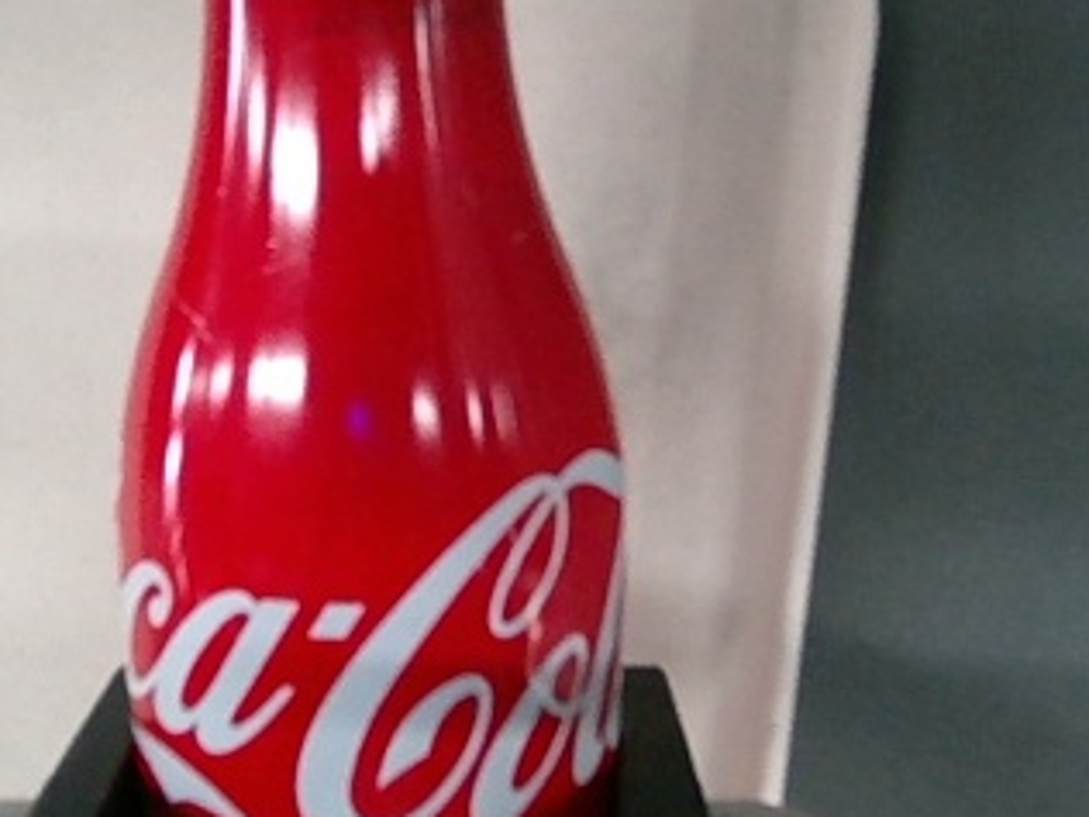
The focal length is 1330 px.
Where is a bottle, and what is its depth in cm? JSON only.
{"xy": [377, 484], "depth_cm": 11.0}
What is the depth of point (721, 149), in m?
0.196
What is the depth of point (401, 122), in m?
0.112
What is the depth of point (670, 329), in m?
0.198
